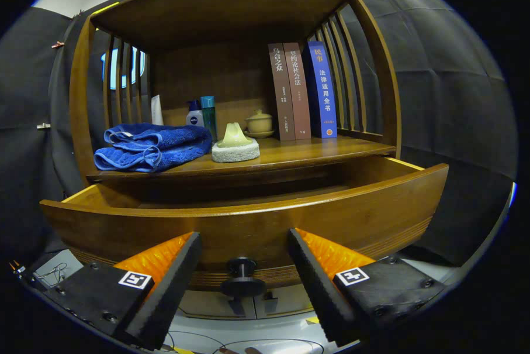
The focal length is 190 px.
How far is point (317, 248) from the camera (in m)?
0.102
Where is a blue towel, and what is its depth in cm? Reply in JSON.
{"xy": [152, 148], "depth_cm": 25.4}
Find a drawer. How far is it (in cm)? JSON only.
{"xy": [362, 200], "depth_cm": 13.0}
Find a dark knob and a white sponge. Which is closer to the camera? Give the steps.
Dark knob: at (242, 282), depth ≈ 9.9 cm
White sponge: at (237, 154), depth ≈ 26.8 cm
Compare the depths: 9.9 < 26.8
Closer to the camera: dark knob
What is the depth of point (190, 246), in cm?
11.1
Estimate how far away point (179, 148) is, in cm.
30.0
